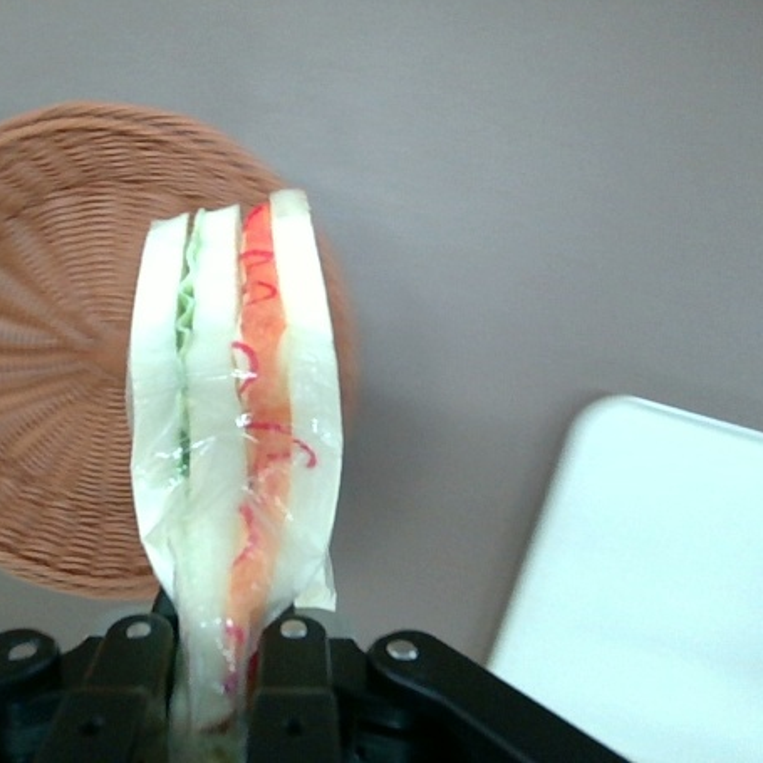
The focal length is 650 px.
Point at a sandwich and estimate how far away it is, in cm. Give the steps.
Location: (237, 430)
Endpoints: (132, 484), (341, 470)
Apparent span = sqrt((341 - 132)^2 + (484 - 470)^2) = 209 px
True span: about 4.5 cm
Distance from the camera = focal length * true span / apparent span = 650 * 4.5 / 209 = 14.0 cm
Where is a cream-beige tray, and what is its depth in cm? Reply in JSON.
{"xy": [681, 579], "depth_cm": 43.6}
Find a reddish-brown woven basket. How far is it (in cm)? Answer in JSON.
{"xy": [12, 376], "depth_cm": 43.2}
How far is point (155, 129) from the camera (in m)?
0.359
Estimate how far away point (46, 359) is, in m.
0.432
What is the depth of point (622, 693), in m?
0.449
